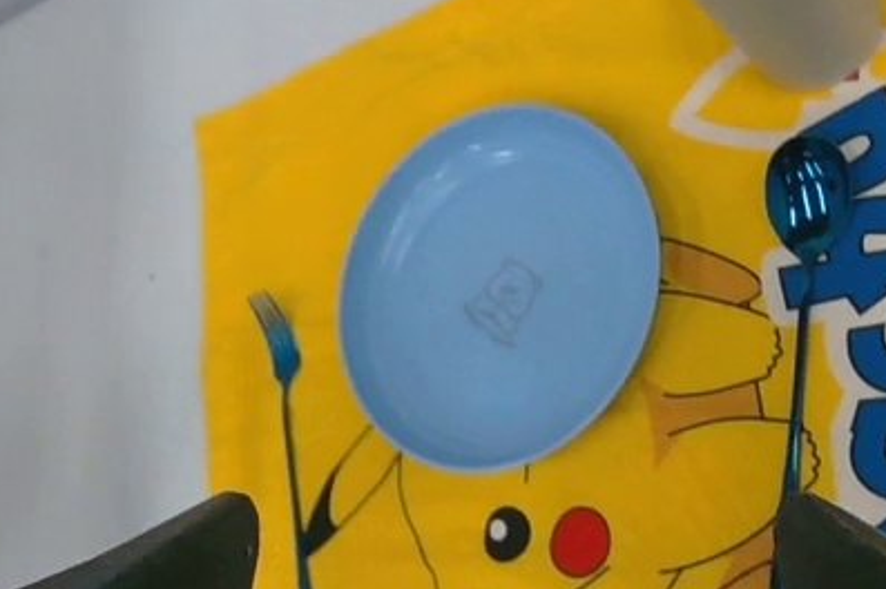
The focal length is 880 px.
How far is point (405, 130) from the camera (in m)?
0.540
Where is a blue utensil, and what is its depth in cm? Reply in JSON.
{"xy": [806, 181], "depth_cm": 38.8}
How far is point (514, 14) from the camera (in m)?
0.512
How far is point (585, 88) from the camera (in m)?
0.478
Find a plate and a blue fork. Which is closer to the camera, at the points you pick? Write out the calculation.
Plate: pixel (503, 259), depth: about 48.6 cm
Blue fork: pixel (271, 315), depth: about 57.3 cm
Comparison: 48.6 < 57.3
Closer: plate
